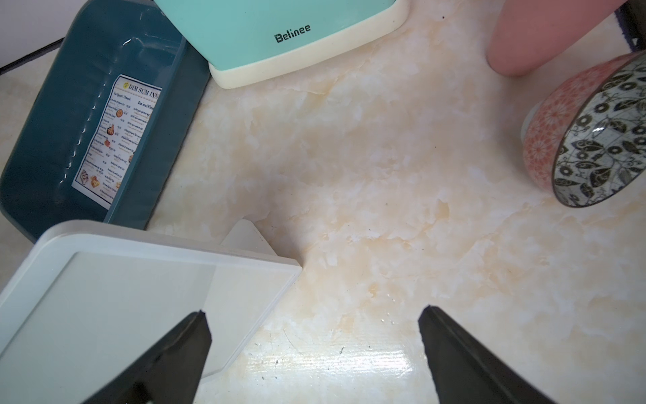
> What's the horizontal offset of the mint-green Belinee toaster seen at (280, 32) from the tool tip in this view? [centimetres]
Left by 4.4 centimeters.
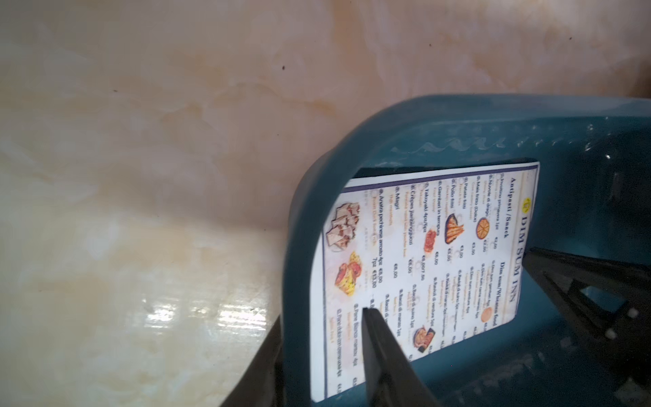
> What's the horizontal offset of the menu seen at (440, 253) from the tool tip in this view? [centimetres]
Right by 8.2 centimeters.
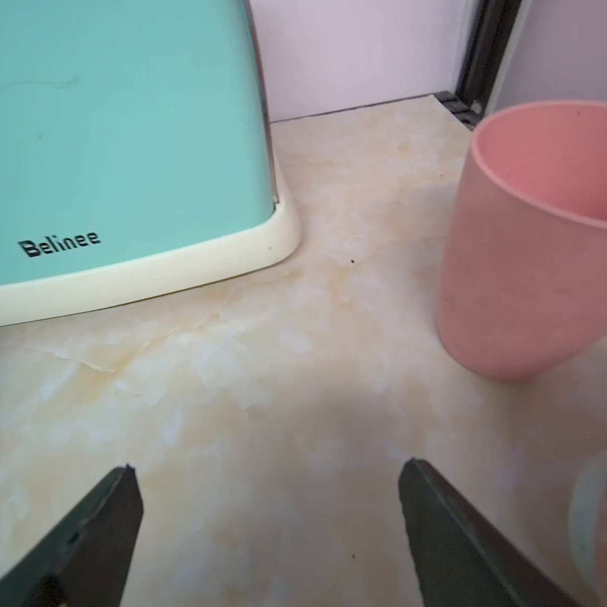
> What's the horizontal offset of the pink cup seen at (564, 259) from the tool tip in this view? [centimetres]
Right by 9.9 centimeters.
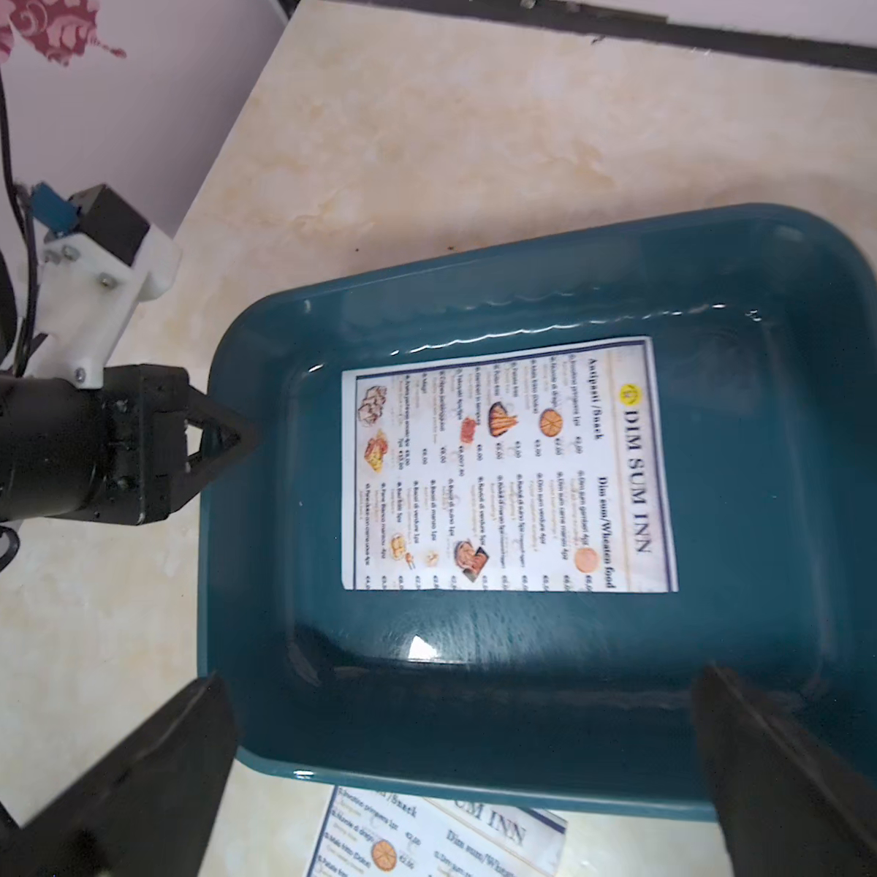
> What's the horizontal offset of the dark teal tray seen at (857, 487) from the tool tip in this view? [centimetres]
Right by 19.1 centimeters.
